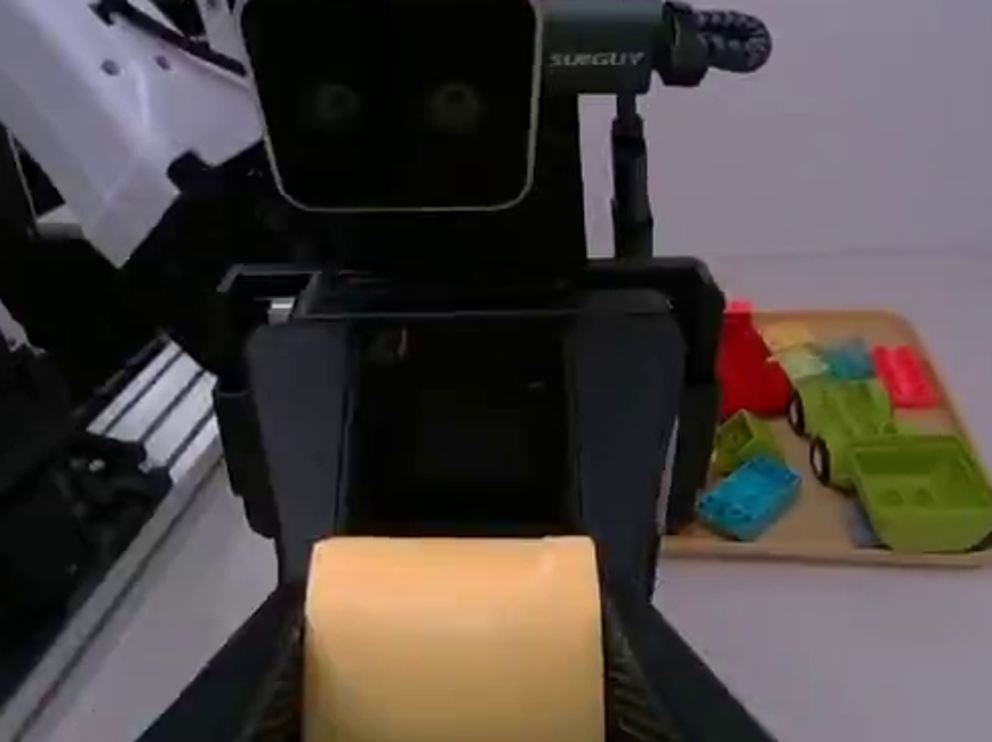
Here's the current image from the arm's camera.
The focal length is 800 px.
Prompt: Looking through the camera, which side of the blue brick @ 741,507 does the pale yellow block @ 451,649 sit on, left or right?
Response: left

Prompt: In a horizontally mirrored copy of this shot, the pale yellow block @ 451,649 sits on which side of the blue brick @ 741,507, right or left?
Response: right

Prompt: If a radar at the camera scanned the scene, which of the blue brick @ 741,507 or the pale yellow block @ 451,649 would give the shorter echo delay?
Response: the pale yellow block

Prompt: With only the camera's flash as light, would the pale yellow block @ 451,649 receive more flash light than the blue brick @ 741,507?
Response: yes

